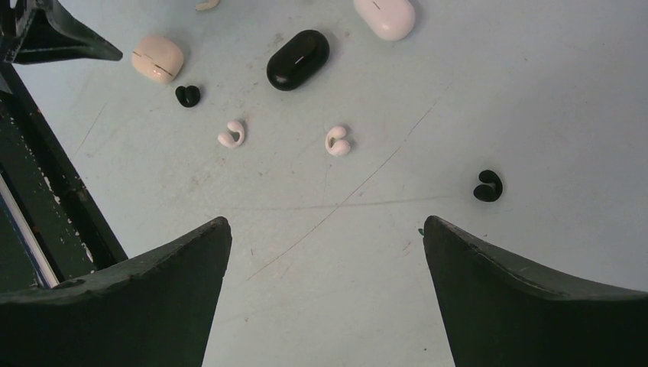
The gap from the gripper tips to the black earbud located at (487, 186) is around 7 inches.
